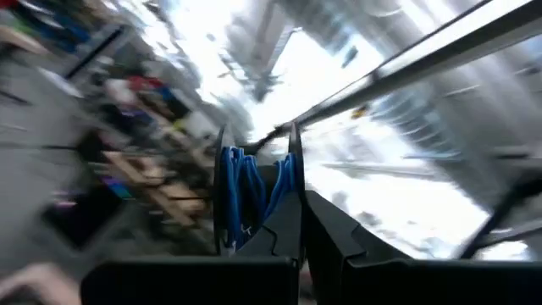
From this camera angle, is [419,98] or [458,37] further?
[419,98]

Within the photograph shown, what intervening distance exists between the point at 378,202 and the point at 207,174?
254.8 centimetres

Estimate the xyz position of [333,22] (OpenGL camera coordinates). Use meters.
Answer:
(0.533, 1.164, -2.401)

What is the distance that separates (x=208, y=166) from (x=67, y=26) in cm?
264.2

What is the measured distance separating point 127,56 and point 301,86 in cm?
278.4

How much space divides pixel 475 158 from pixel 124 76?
4771 mm

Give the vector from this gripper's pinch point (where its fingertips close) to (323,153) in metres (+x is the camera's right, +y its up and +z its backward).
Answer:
(0.831, 0.035, -4.401)

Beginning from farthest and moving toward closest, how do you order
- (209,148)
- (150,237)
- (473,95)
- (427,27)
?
(209,148), (150,237), (473,95), (427,27)

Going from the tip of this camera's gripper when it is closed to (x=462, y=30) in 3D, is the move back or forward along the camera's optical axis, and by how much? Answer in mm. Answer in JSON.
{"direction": "forward", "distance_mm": 1003}

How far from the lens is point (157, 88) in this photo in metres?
4.398

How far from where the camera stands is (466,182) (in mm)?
2757

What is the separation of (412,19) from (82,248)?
3.059 metres

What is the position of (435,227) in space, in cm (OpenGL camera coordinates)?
(215.7, -96.3, -359.8)

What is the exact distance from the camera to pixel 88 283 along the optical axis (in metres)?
0.035

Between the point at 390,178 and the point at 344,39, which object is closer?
the point at 344,39

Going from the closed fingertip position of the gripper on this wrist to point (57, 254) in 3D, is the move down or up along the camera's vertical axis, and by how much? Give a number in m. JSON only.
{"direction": "down", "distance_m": 0.672}

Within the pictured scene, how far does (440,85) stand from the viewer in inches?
97.20

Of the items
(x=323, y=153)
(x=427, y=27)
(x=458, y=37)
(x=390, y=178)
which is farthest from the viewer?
(x=323, y=153)

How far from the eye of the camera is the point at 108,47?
10.296 ft

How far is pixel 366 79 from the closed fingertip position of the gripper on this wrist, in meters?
2.069

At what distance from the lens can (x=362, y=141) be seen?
3.983m

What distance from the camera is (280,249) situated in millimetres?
60

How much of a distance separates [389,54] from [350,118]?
1.601 m

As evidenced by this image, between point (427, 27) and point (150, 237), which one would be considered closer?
point (427, 27)

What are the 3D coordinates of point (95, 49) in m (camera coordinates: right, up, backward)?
(-1.992, 1.180, -3.046)

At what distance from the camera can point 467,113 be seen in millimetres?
2513

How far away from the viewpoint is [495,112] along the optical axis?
2254 mm
